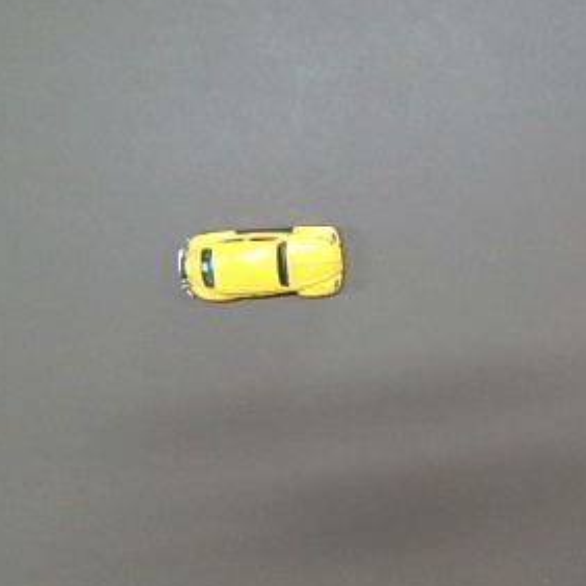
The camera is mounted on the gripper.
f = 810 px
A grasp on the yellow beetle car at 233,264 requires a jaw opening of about 45 millimeters.
